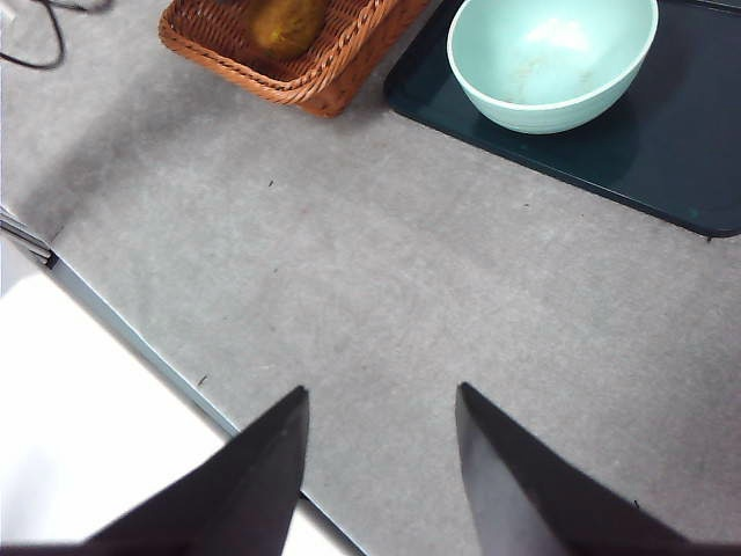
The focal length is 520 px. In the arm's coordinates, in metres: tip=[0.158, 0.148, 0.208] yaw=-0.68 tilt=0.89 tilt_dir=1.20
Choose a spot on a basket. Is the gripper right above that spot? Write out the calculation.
Basket: at (202, 29)
Spot straight below the gripper: (501, 481)
Gap right in the image ~ -0.212 m
Gap up in the image ~ 0.364 m
Image right, in the arm's axes = (cos(yaw), sin(yaw)) = (cos(-0.68), sin(-0.68)) = (0.778, -0.629)
Image up, in the arm's axes = (-sin(yaw), cos(yaw)) = (0.629, 0.778)
Move = gap right * image right + gap up * image up = -0.212 * (0.778, -0.629) + 0.364 * (0.629, 0.778) = (0.064, 0.417) m
Target = tip + move = (0.158, 0.148) + (0.064, 0.417) = (0.222, 0.565) m
Distance to move = sqrt(0.064**2 + 0.417**2) = 0.422 m
Lined up (within 0.02 m)? 0.422 >= 0.02, so no
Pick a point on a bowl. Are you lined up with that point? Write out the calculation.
Bowl: at (541, 66)
Spot straight below the gripper: (501, 481)
Gap right in the image ~ 0.055 m
Gap up in the image ~ 0.269 m
Image right, in the arm's axes = (cos(yaw), sin(yaw)) = (cos(-0.68), sin(-0.68)) = (0.778, -0.629)
Image up, in the arm's axes = (-sin(yaw), cos(yaw)) = (0.629, 0.778)
Move = gap right * image right + gap up * image up = 0.055 * (0.778, -0.629) + 0.269 * (0.629, 0.778) = (0.212, 0.175) m
Target = tip + move = (0.158, 0.148) + (0.212, 0.175) = (0.370, 0.323) m
Distance to move = sqrt(0.212**2 + 0.175**2) = 0.275 m
Lined up (within 0.02 m)? 0.275 >= 0.02, so no
